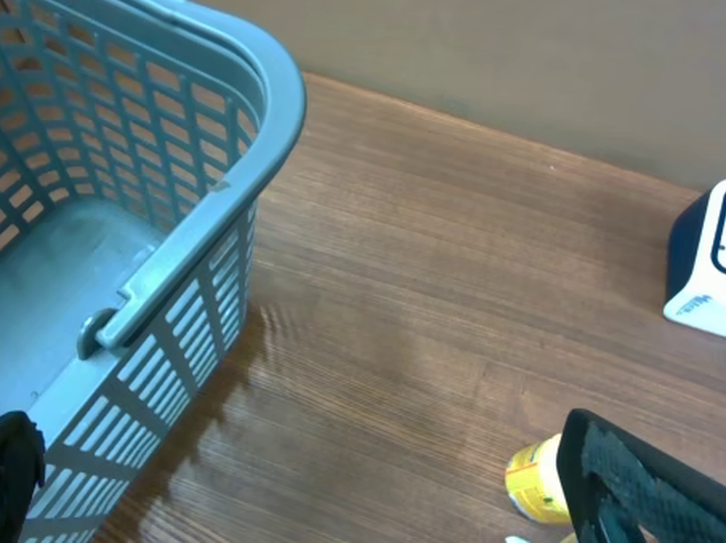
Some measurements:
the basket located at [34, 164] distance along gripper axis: 38 centimetres
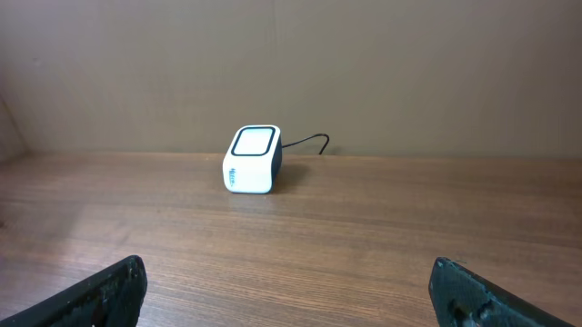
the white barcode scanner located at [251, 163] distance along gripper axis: 38 centimetres
